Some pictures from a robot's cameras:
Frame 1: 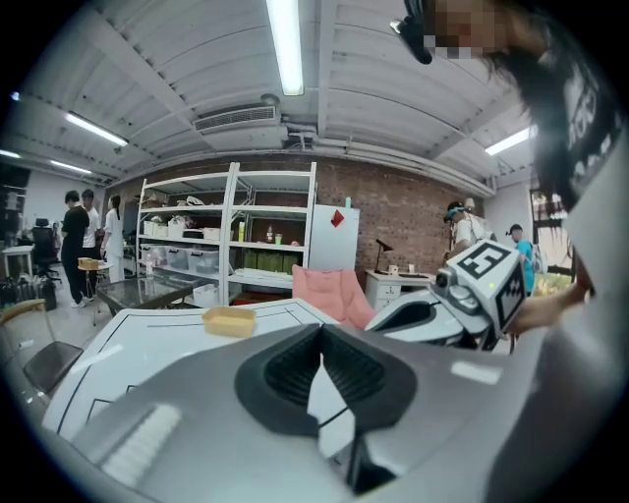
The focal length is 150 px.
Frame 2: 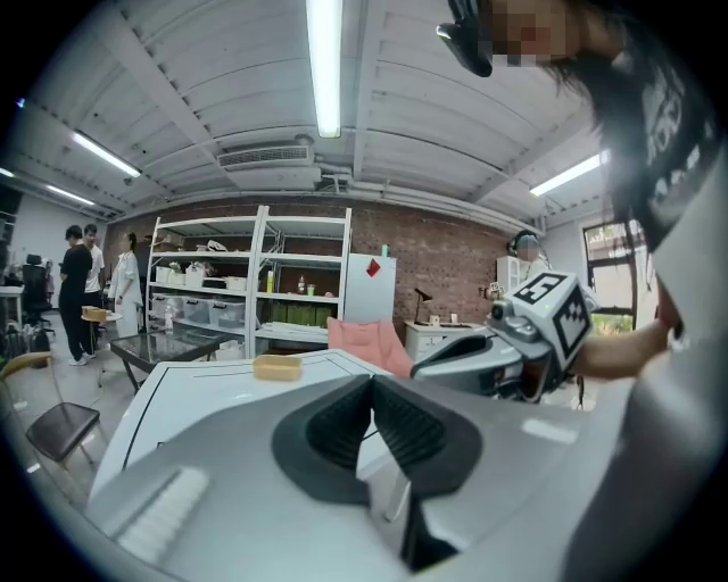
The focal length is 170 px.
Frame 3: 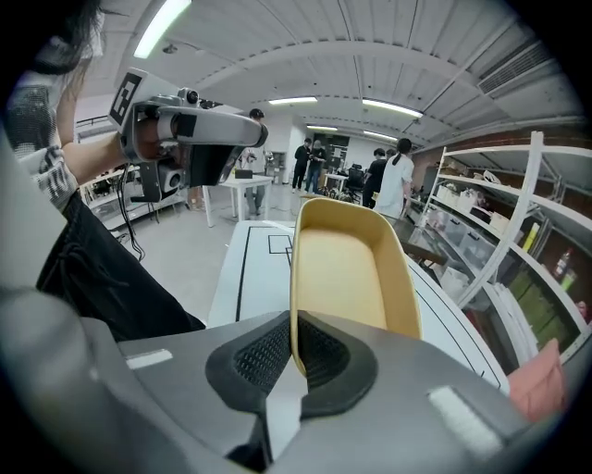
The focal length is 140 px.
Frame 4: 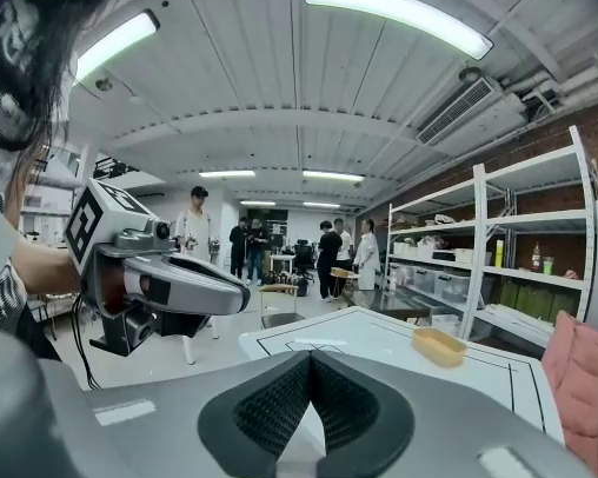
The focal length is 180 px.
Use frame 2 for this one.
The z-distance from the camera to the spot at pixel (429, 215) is 267 cm.
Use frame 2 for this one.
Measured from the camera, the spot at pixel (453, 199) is 225 cm away.
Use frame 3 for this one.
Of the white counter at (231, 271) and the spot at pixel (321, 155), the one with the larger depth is the spot at pixel (321, 155).
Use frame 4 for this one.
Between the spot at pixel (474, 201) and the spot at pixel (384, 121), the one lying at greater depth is the spot at pixel (384, 121).
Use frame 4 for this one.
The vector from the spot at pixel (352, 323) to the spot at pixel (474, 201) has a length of 263 cm.
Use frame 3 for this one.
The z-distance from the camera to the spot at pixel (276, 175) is 517 cm.
